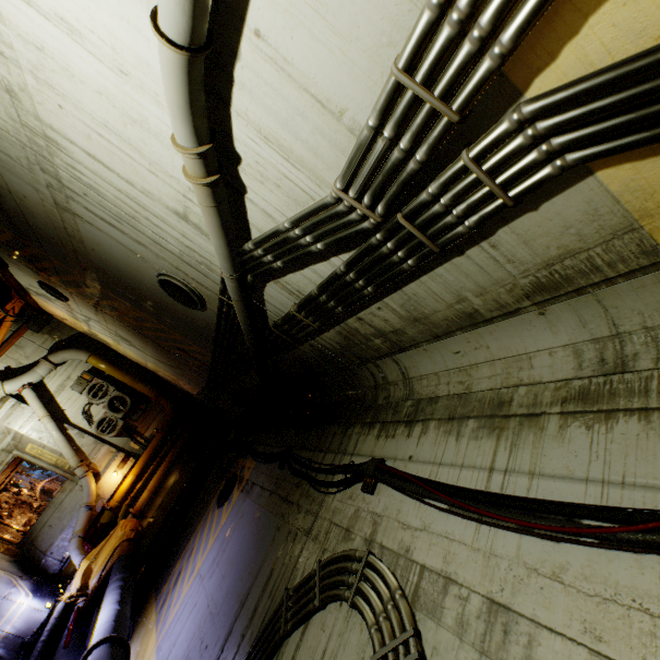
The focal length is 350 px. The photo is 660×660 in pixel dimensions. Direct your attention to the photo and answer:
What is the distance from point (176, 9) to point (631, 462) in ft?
11.3

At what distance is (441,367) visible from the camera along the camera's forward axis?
385 centimetres

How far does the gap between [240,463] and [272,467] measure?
2.61 meters

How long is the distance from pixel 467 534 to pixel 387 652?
3.26 ft

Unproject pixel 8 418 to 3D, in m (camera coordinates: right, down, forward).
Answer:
(-11.22, 3.10, 12.18)

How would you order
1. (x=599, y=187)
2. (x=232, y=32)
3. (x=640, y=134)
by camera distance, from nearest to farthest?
1. (x=640, y=134)
2. (x=599, y=187)
3. (x=232, y=32)

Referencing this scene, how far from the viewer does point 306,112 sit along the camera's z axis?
2247 mm

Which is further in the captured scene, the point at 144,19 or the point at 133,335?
the point at 133,335

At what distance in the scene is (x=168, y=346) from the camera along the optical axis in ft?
30.8

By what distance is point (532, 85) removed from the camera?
1643 mm

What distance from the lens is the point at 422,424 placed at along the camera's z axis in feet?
12.3

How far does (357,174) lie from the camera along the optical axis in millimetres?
2447

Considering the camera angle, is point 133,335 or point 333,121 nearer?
point 333,121

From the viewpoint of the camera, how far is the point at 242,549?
5765 mm

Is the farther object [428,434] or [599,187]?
[428,434]

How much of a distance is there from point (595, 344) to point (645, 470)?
929 mm

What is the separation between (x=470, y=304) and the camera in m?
3.02

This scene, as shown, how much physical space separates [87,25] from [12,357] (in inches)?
584

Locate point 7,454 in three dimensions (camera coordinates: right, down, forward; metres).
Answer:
(-11.37, 4.40, 12.28)

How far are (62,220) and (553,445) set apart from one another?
6.90 m

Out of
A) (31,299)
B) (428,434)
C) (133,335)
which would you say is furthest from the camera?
(31,299)

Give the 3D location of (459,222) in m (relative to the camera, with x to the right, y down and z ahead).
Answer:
(0.84, -0.70, 2.27)

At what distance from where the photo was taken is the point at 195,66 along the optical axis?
6.87 feet
